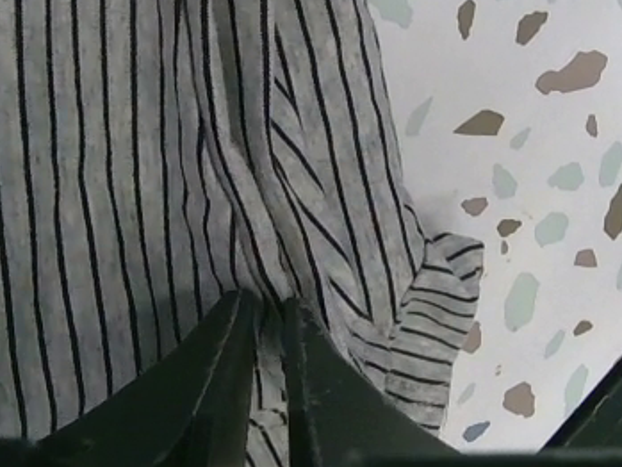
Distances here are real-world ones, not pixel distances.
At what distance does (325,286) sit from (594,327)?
143 mm

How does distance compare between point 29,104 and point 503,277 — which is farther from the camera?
point 503,277

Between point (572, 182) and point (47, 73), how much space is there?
0.17 metres

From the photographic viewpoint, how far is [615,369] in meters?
0.28

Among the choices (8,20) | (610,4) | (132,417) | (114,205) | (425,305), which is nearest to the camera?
(132,417)

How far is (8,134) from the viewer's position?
0.13 m

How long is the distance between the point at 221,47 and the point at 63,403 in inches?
3.31

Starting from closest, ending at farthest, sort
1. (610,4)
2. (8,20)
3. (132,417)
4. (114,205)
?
(132,417) → (8,20) → (114,205) → (610,4)

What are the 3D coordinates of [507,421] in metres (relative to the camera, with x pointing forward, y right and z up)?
(0.249, 0.069, -0.066)

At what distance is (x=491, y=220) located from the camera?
0.695ft

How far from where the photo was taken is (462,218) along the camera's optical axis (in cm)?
20.5

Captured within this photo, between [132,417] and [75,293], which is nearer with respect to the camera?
[132,417]

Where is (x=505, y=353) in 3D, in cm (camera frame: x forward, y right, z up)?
(23.6, 6.5, -4.0)

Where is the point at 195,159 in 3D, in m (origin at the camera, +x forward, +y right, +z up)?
(0.145, -0.024, 0.016)

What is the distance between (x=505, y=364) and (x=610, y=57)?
0.11m

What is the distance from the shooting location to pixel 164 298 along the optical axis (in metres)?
0.15

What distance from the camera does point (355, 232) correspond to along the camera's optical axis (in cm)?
16.5

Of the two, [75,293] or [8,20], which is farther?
[75,293]

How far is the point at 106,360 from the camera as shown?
0.505 ft

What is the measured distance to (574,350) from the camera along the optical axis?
0.844 ft

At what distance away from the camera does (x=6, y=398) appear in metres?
0.15

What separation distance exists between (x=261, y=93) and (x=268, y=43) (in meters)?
0.01

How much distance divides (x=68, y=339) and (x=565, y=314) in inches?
6.82
